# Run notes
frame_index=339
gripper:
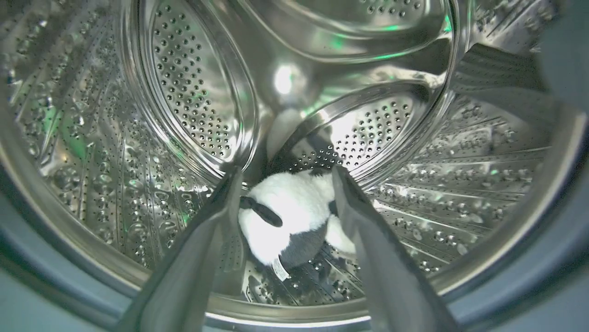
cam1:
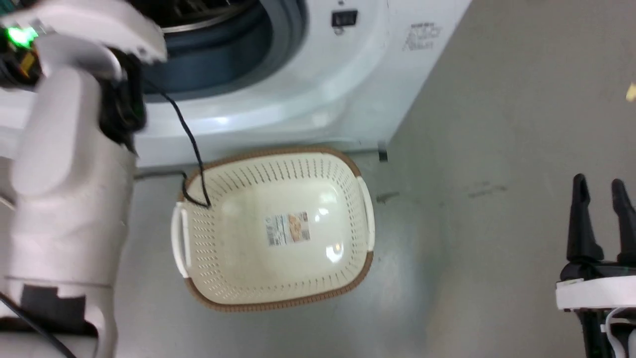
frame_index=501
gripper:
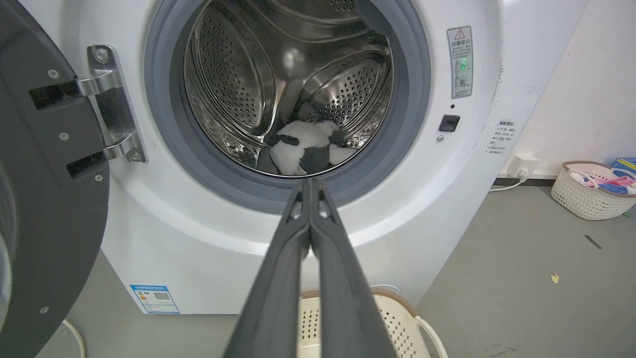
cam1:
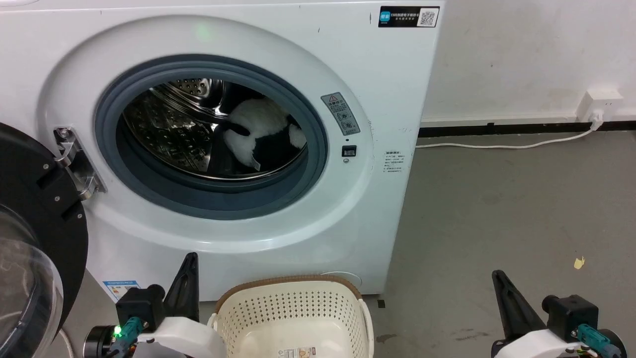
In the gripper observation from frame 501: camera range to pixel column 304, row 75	64.7 centimeters
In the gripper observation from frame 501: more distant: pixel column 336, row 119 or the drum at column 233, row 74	pixel column 336, row 119
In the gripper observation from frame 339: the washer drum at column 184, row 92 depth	39.6 centimeters
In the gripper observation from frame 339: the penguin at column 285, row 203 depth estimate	33.2 centimeters
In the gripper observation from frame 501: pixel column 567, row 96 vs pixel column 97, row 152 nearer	pixel column 97, row 152
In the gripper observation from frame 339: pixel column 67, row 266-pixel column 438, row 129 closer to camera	pixel column 67, row 266
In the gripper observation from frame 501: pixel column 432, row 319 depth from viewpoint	56.9 centimeters
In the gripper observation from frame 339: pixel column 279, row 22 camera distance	33.0 centimeters
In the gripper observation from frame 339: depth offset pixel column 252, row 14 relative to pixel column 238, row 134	-11.8 centimeters
